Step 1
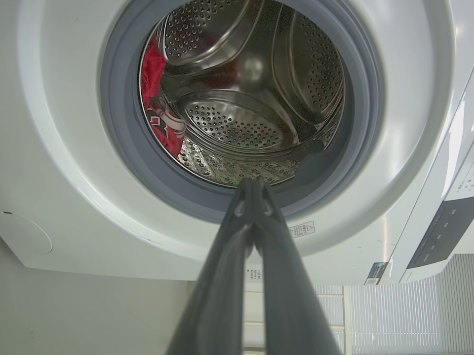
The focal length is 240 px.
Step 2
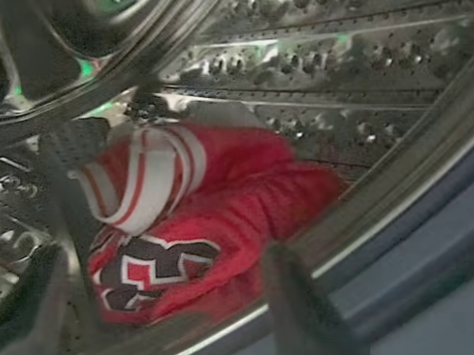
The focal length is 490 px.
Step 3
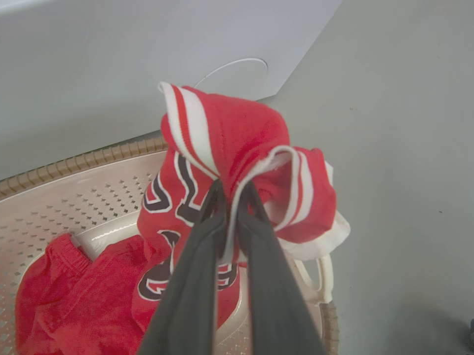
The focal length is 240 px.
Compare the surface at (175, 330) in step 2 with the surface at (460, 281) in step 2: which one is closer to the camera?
surface at (460, 281) in step 2
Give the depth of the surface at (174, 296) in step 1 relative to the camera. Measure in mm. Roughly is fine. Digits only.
1380
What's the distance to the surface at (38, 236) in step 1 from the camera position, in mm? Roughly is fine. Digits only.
452
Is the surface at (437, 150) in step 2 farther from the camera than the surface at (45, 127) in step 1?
No.
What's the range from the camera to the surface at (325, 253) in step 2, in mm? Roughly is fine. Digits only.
201
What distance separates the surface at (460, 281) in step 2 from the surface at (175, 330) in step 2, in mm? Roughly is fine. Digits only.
121
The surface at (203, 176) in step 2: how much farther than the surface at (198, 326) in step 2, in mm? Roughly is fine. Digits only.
58
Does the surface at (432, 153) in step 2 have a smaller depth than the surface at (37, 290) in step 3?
Yes.
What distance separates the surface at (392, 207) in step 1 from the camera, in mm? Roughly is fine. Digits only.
330
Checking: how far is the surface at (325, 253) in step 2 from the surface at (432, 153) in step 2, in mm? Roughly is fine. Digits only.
54
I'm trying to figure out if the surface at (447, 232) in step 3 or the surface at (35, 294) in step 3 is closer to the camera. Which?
surface at (35, 294) in step 3
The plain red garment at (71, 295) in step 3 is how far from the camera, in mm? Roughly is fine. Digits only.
235
